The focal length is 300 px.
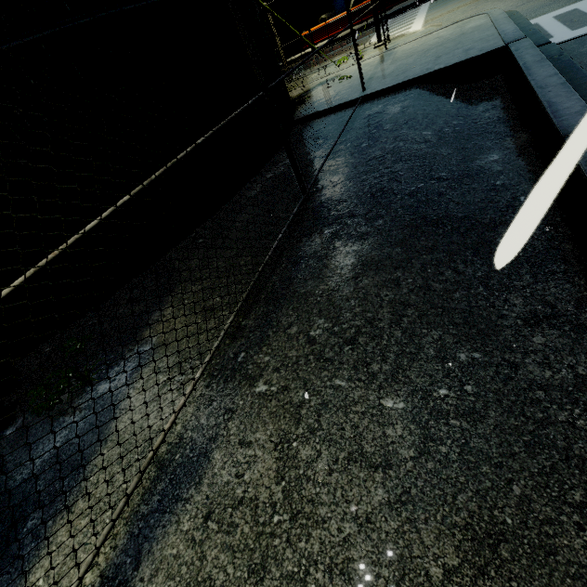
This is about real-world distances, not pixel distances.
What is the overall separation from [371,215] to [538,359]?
2169 millimetres

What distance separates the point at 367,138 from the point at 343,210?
241cm

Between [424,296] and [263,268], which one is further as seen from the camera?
[263,268]

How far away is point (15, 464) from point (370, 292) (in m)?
3.67

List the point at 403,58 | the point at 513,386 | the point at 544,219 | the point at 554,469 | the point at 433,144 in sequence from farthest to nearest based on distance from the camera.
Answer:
the point at 403,58 → the point at 433,144 → the point at 544,219 → the point at 513,386 → the point at 554,469

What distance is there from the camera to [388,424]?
187 centimetres

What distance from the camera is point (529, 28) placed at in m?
6.67

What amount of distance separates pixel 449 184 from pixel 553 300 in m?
1.94

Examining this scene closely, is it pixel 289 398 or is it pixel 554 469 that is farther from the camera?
pixel 289 398

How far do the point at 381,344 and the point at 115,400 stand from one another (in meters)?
2.57

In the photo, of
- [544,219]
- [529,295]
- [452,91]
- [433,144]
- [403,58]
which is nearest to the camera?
[529,295]

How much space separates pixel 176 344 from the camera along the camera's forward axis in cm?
318

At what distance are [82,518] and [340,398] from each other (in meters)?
2.04

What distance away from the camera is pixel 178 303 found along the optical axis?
377 cm

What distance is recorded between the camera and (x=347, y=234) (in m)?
3.44

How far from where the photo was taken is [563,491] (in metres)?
1.49

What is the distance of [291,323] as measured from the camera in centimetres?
275

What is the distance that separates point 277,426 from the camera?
2071 millimetres

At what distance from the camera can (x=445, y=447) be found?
5.69 ft

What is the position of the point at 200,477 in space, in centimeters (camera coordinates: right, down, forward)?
(-63, 125, 202)

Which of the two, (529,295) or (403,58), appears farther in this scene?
(403,58)

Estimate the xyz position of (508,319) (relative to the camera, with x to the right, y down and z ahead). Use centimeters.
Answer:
(169, 21, 233)

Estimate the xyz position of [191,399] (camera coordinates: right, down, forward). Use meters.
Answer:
(-0.87, 0.91, 2.54)
